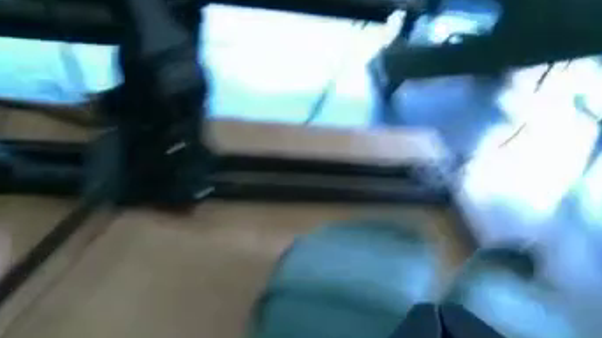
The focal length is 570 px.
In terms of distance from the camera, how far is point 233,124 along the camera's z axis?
80.9cm

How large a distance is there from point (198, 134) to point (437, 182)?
0.316 metres

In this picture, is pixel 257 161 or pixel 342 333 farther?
pixel 257 161

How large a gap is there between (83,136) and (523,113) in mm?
2927

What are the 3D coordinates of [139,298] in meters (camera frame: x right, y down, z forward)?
(-0.145, 0.120, 0.542)

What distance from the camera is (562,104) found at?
3434mm

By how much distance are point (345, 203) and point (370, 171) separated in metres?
0.076

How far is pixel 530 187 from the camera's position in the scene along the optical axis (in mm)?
2578

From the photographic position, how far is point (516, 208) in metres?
2.417

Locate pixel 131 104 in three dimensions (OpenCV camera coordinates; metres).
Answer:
(-0.160, -0.060, 0.590)

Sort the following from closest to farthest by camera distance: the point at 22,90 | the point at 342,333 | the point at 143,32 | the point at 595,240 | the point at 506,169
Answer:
the point at 342,333 → the point at 143,32 → the point at 22,90 → the point at 595,240 → the point at 506,169

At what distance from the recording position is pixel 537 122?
3.154m

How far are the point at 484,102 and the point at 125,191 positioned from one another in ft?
9.471

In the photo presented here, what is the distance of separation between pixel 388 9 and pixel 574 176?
2.144 meters

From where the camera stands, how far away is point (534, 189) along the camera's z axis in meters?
2.566

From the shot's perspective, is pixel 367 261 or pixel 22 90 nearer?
pixel 367 261

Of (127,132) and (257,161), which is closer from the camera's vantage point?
(127,132)

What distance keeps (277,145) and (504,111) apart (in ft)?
8.832

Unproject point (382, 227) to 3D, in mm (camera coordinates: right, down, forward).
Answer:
(57, 41, 391)

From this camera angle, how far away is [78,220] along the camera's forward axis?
604mm

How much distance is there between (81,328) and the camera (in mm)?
509

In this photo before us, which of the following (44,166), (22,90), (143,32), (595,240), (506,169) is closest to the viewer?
(143,32)

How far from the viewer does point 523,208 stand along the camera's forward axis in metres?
2.425
